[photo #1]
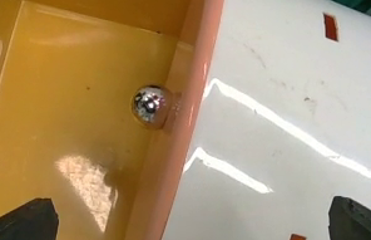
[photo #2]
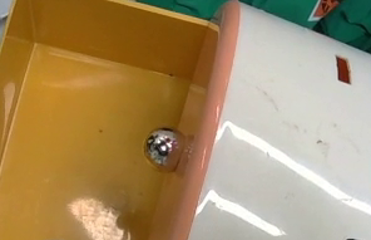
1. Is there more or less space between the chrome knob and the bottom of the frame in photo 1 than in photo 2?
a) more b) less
a
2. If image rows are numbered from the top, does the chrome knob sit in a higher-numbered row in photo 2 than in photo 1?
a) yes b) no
a
